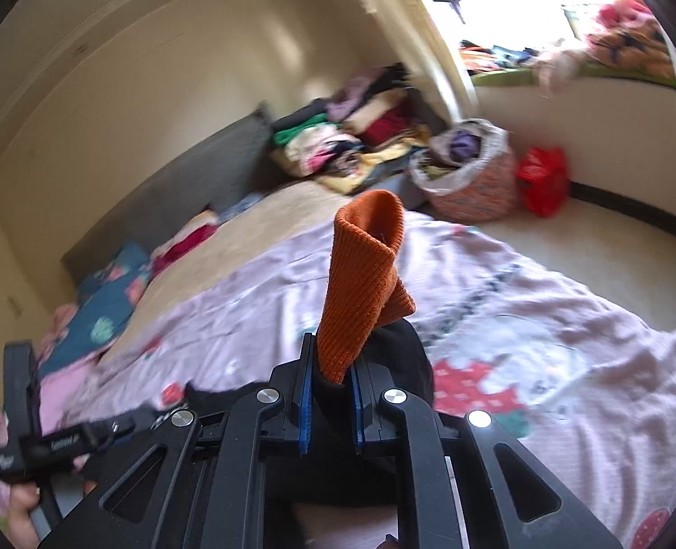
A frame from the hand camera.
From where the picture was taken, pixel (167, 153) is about 176.3 cm away.
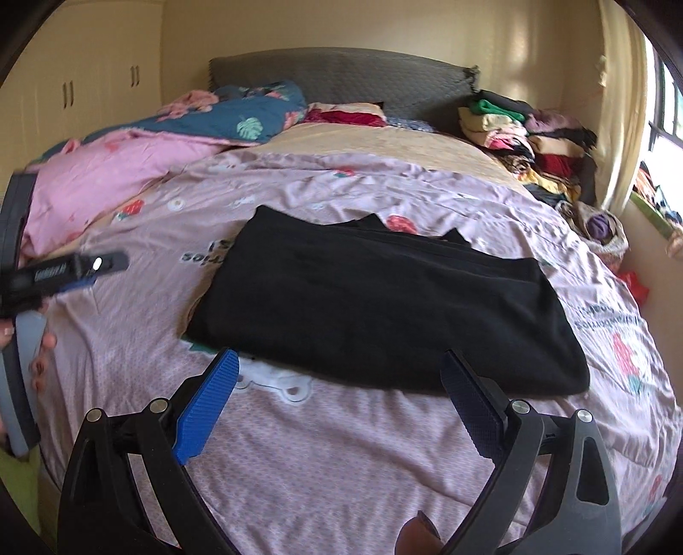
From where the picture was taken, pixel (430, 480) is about 13.9 cm away.
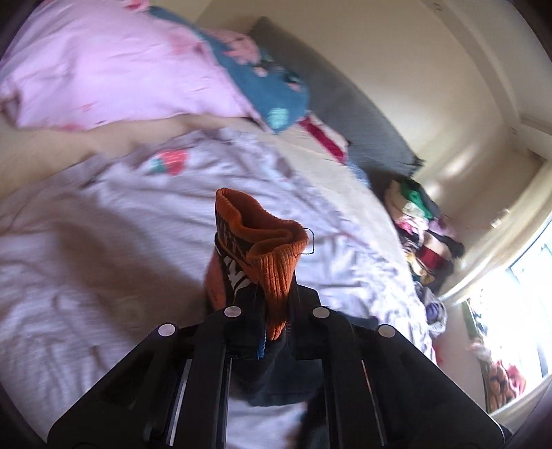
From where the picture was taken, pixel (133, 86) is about 25.4 cm away.
